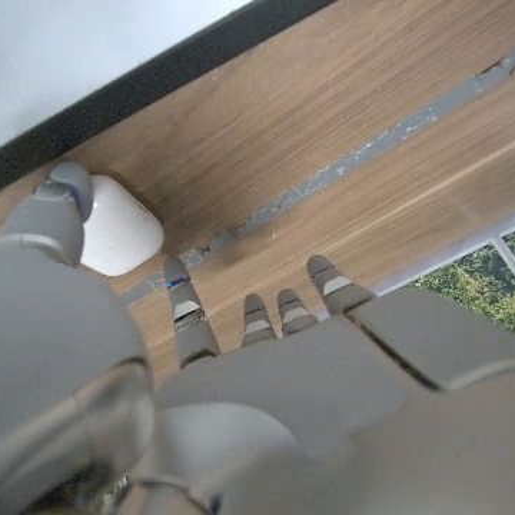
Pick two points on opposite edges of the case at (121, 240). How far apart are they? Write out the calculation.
Physical size ≈ 4.4 cm
Edge pixels: (115, 275), (131, 194)
Size in pixels = √((131 − 115)² + (275 − 194)²) = 83 px
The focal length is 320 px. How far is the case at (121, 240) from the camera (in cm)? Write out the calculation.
Distance from the camera = focal length × physical size / size in pixels = 320 × 4.4 / 83 = 17.0 cm
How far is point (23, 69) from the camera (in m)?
0.10
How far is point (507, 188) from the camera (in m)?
0.32
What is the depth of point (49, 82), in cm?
10.6
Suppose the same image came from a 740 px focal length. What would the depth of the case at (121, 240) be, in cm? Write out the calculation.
Distance from the camera = focal length × physical size / size in pixels = 740 × 4.4 / 83 = 39.2 cm
